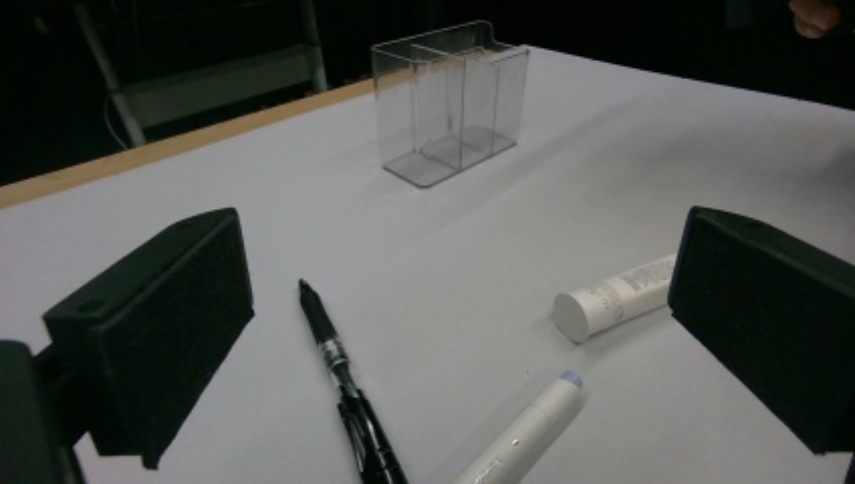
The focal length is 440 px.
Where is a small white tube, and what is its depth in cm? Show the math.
Position in the image: (591, 307)
Opposite edges: (611, 277), (625, 319)
Size in the image = √((625 - 611)² + (319 - 277)²) = 44 px
Actual size ≈ 2.3 cm
Distance = focal length × actual size / size in the image = 440 × 2.3 / 44 = 23.0 cm
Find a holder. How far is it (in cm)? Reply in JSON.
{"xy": [450, 75], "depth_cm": 33.1}
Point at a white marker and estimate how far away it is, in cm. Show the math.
Position in the image: (527, 438)
Opposite edges: (509, 423), (541, 454)
Size in the image = √((541 - 509)² + (454 - 423)²) = 45 px
Actual size ≈ 1.8 cm
Distance = focal length × actual size / size in the image = 440 × 1.8 / 45 = 17.6 cm
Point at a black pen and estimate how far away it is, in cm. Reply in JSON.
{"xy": [378, 464], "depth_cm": 17.6}
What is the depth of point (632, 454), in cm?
18.2
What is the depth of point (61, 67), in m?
1.39
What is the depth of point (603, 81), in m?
0.58
